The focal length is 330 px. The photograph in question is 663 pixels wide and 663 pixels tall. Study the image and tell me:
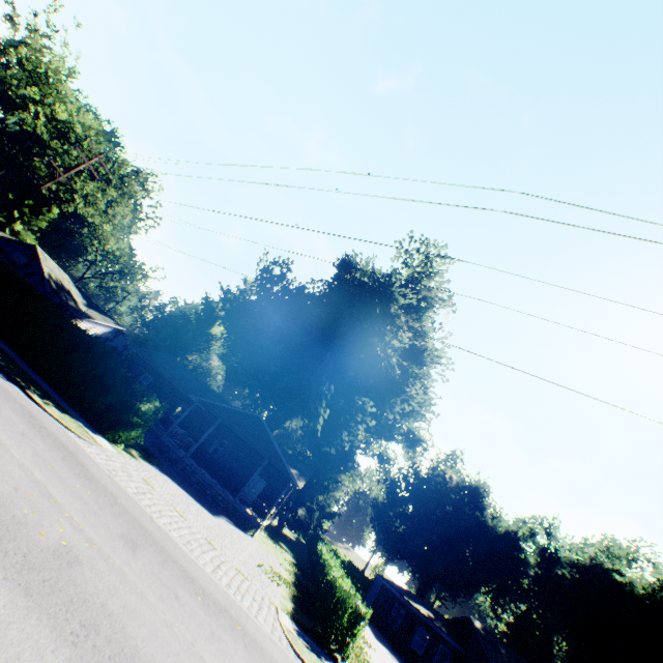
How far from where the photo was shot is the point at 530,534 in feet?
143

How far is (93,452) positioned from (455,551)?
167 ft

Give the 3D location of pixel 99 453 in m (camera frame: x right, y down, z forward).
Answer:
(-9.76, 5.13, 13.97)

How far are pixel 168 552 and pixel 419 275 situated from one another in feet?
96.7

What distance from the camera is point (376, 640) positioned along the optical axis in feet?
80.6

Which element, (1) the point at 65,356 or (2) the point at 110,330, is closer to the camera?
(1) the point at 65,356

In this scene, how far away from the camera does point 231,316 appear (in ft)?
135

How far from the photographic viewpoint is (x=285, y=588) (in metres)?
17.7

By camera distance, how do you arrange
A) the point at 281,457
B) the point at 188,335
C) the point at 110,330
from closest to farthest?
1. the point at 281,457
2. the point at 110,330
3. the point at 188,335

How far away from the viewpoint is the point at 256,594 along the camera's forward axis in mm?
13320

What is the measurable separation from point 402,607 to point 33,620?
34258 millimetres

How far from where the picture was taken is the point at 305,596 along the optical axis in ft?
64.2

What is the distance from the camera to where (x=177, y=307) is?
72562mm

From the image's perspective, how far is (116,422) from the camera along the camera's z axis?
56.0 feet

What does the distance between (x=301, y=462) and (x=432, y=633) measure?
61.8 ft

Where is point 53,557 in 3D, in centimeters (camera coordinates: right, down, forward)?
(-538, 437, 641)

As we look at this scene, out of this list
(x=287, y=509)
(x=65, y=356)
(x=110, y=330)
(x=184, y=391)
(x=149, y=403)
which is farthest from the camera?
(x=110, y=330)

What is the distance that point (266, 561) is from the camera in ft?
65.5

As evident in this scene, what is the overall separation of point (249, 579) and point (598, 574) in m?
38.5

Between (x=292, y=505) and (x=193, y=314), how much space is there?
4431cm

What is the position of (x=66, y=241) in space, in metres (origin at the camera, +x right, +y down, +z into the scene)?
(-60.18, -20.37, 75.38)

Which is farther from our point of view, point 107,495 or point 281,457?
point 281,457

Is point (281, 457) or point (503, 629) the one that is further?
point (503, 629)
